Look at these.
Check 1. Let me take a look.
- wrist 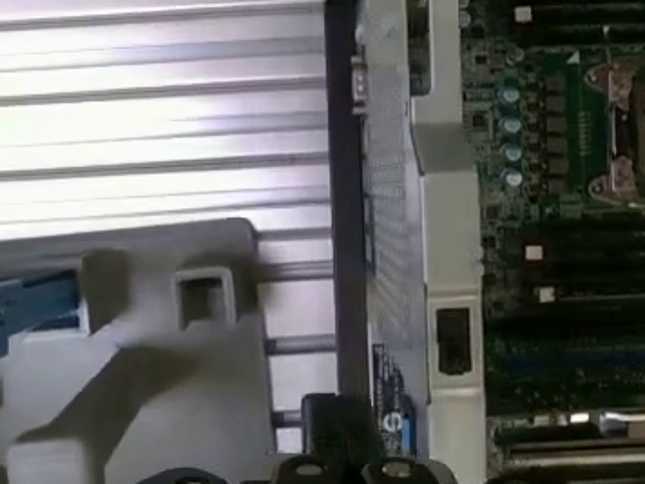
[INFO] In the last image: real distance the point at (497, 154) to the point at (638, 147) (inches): 2.8
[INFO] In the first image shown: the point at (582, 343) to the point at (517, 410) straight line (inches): 1.9
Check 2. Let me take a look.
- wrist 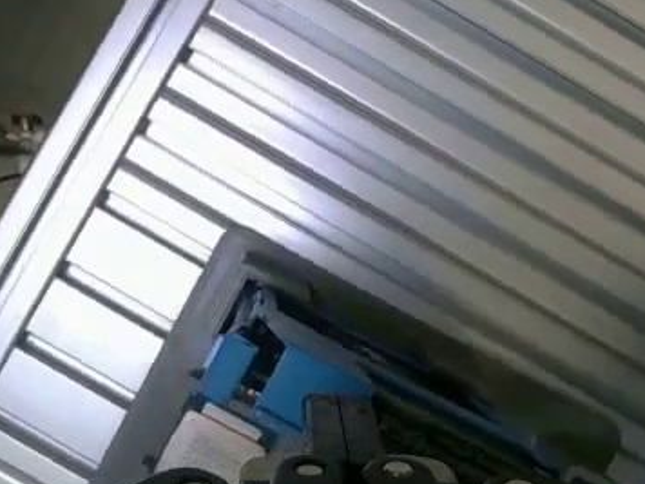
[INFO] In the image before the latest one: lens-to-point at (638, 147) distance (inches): 14.4
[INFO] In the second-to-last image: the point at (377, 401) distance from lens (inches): 14.6
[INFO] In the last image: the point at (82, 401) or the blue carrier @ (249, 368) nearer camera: blue carrier @ (249, 368)
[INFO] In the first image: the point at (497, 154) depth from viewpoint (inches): 14.2
